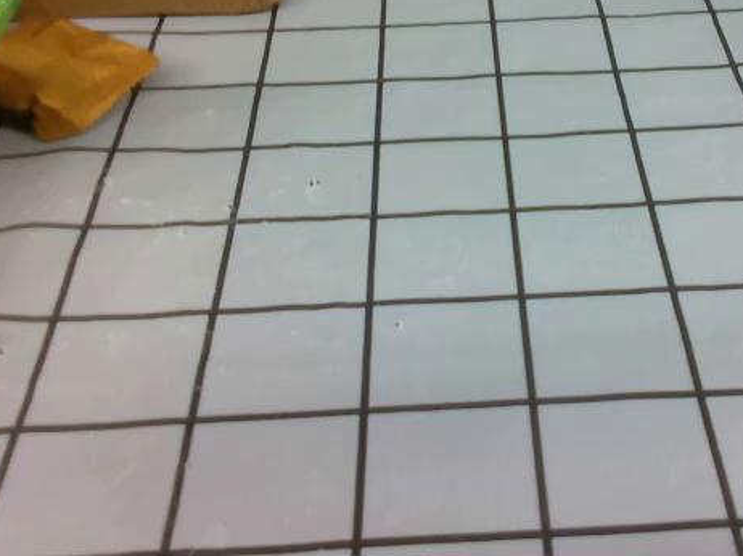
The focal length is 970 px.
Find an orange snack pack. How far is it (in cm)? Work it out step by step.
Location: (55, 74)
Opposite edges: (33, 132), (87, 31)
Apparent span = √((87 − 33)² + (132 − 31)²) = 115 px
Actual span ≈ 4.2 cm
Depth = focal length × actual span ÷ apparent span = 970 × 4.2 ÷ 115 = 35.4 cm
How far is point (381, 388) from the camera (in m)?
0.280
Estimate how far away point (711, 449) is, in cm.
26.7
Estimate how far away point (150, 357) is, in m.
0.288
